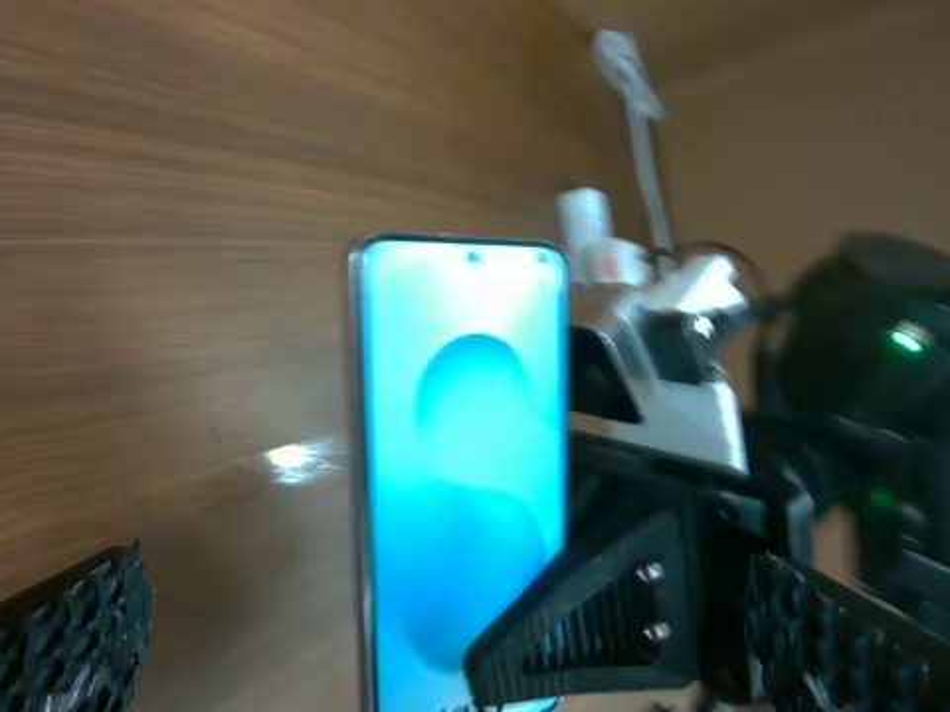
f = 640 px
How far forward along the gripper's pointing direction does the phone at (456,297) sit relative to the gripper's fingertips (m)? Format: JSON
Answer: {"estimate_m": 0.078}
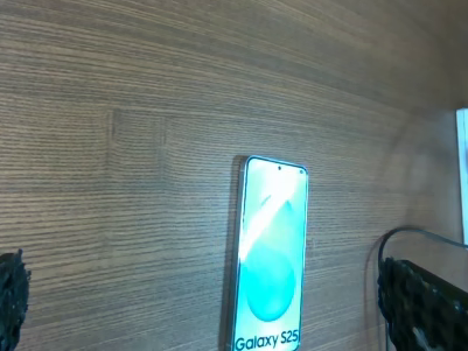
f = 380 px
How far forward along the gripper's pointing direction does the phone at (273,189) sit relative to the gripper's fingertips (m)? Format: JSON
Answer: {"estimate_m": 0.176}
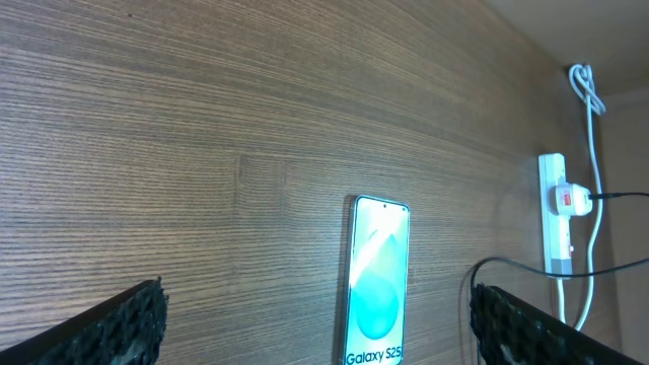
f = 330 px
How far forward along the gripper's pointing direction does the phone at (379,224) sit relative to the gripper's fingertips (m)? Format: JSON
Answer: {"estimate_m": 0.176}
